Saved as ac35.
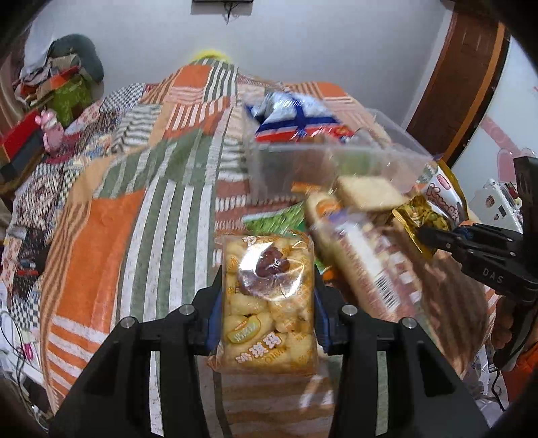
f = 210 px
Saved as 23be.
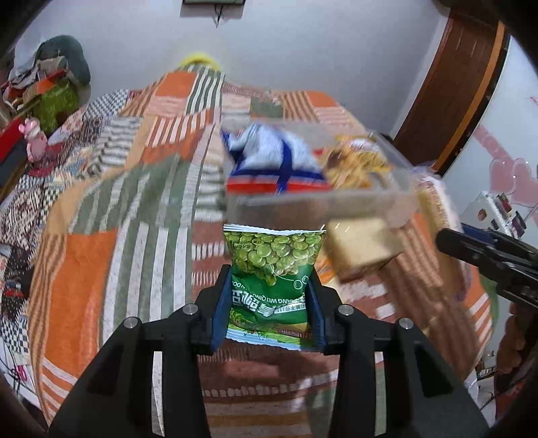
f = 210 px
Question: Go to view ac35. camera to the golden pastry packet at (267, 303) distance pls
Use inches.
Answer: It's 3.4 in away.

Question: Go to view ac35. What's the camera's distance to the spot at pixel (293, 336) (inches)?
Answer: I'd say 3.2 in.

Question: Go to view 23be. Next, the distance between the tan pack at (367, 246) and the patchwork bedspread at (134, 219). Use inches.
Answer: Roughly 9.7 in.

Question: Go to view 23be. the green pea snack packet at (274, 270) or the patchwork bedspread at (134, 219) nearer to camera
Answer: The green pea snack packet.

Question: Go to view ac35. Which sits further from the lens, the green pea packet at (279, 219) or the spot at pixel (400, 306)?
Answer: Farther: the green pea packet at (279, 219)

